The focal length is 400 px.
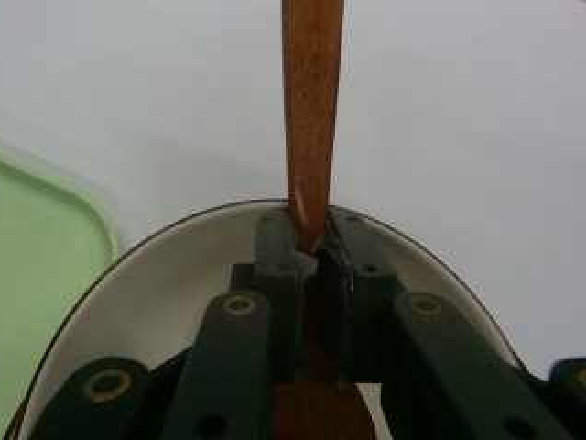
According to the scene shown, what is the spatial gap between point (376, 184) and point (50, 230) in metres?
0.15

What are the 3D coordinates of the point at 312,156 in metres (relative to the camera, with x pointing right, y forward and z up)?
(0.004, 0.093, 0.015)

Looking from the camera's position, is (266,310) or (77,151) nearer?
(266,310)

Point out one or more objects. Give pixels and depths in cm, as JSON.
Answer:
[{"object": "wooden spoon", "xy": [312, 110], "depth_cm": 8.9}]

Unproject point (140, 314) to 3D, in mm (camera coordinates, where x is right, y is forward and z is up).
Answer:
(-42, 107, -26)

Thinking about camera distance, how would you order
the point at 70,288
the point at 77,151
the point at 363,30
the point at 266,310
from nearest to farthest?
the point at 266,310
the point at 70,288
the point at 77,151
the point at 363,30

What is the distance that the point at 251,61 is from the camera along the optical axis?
0.682 feet

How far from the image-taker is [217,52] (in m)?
0.21

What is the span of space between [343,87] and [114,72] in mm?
117

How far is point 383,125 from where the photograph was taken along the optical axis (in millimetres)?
204

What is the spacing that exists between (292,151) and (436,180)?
0.408 feet

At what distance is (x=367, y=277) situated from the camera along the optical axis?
7.5cm

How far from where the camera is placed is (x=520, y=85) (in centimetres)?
22.3

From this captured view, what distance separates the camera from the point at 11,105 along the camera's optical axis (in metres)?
0.18

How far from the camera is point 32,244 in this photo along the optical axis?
0.522 ft

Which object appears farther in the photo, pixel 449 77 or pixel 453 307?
pixel 449 77

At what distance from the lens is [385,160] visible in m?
0.20

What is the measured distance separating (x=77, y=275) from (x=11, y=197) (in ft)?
0.16
